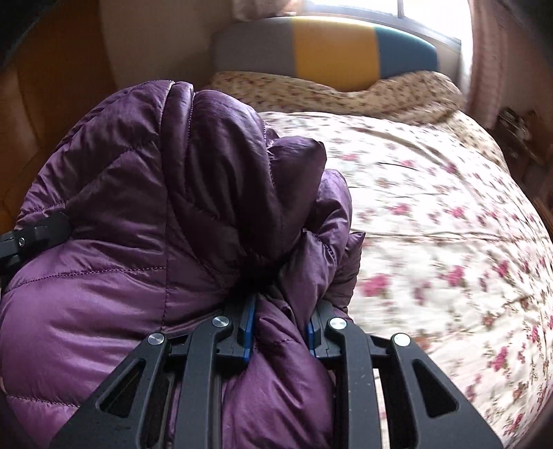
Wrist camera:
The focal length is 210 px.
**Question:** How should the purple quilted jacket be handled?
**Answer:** Grip a fold of the fabric gently and lift it slowly so the thin shell doesn't snag or tear.

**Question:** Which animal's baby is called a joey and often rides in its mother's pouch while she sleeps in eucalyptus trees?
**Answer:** The koala

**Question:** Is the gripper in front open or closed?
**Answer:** It is partly open, with its fingers apart and fabric between them.

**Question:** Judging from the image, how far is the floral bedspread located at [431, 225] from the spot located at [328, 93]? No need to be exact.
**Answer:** The distance is about 76 cm.

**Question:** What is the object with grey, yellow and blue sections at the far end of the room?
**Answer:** A bed's headboard

